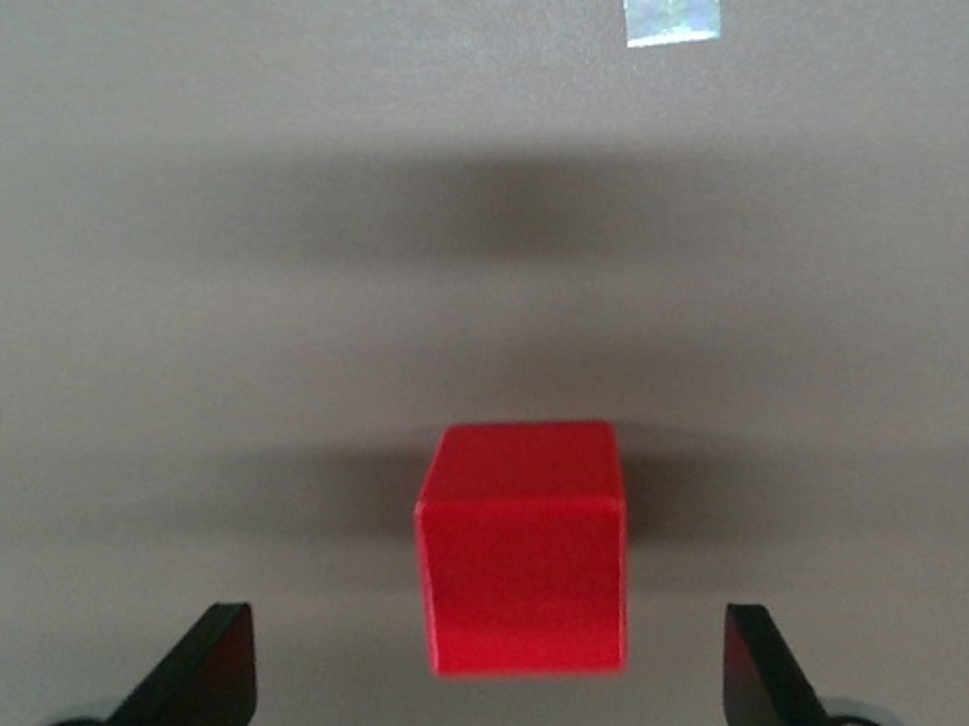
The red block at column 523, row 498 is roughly 5 centimeters across.
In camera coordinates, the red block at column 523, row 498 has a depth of 19 centimeters.
